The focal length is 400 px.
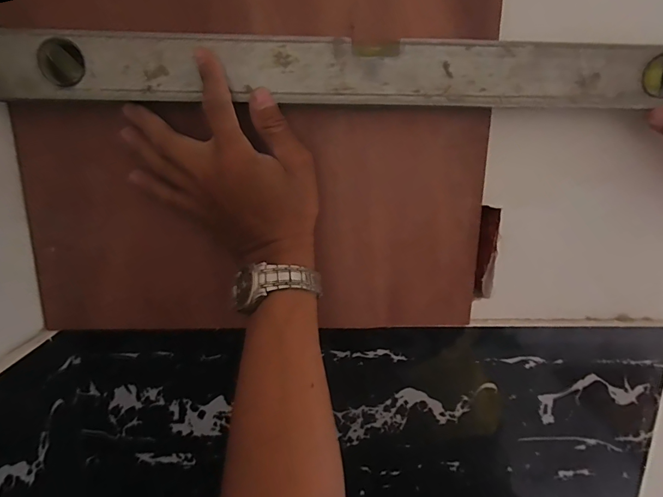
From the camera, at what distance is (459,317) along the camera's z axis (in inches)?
15.62

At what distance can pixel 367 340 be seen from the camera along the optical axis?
40.4 centimetres

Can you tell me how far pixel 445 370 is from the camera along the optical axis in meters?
0.416

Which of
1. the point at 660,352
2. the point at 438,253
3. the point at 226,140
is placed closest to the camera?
the point at 226,140

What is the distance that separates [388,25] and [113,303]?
0.342 metres

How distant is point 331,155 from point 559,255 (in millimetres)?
271

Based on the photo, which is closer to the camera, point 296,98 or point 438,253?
point 296,98

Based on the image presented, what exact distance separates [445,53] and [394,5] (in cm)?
5.9

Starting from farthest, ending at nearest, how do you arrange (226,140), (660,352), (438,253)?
(660,352) > (438,253) > (226,140)

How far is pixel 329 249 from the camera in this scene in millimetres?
373

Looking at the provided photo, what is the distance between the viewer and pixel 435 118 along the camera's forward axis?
345 millimetres

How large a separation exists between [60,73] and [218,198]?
15.5 centimetres

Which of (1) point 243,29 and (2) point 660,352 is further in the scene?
(2) point 660,352

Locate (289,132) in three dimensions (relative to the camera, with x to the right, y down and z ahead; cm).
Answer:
(-3.3, -9.0, 31.5)

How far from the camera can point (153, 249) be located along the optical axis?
14.02 inches

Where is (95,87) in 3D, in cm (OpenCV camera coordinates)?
(-18.2, -12.4, 30.8)

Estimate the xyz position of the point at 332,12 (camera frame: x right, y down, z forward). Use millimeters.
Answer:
(1, -191, 327)

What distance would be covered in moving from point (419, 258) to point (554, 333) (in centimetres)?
16.9

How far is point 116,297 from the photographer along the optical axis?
36.9 centimetres

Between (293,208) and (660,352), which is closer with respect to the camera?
(293,208)

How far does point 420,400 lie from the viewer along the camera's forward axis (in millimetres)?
421

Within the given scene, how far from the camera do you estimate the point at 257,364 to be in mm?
275

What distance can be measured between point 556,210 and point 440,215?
149 mm
